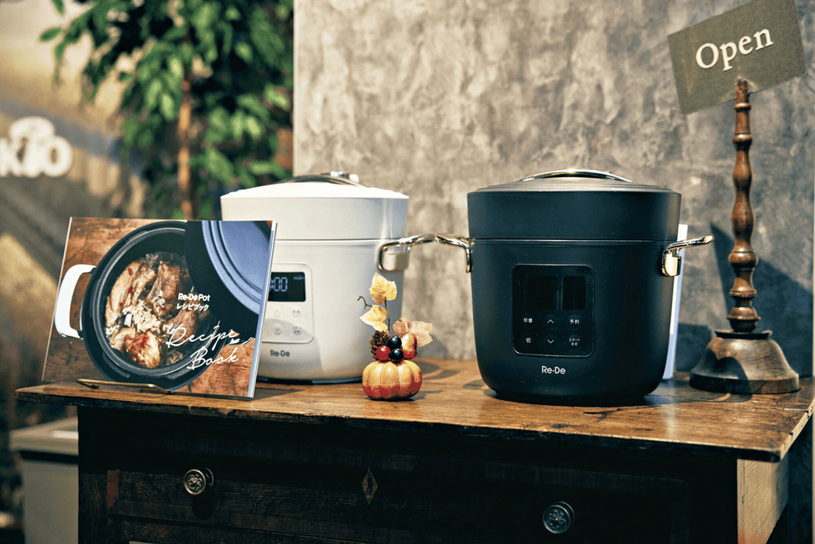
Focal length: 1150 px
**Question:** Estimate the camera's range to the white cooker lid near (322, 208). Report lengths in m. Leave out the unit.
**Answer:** 1.3

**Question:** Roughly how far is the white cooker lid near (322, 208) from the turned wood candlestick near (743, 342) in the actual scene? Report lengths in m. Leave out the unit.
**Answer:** 0.5

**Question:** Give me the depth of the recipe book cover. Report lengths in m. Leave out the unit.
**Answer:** 1.3

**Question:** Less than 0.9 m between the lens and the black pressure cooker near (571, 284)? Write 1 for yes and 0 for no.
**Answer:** 0

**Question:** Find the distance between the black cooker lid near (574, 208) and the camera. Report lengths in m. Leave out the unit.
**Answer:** 1.2

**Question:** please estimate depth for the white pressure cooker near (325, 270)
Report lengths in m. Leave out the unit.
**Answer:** 1.3

